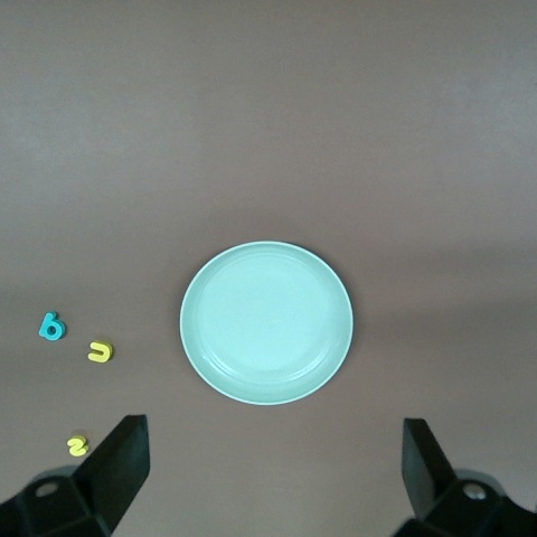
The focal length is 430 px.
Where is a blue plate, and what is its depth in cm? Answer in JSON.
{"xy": [266, 310], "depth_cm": 51.8}
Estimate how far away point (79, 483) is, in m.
0.112
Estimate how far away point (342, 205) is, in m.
0.499
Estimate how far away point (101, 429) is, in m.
0.546
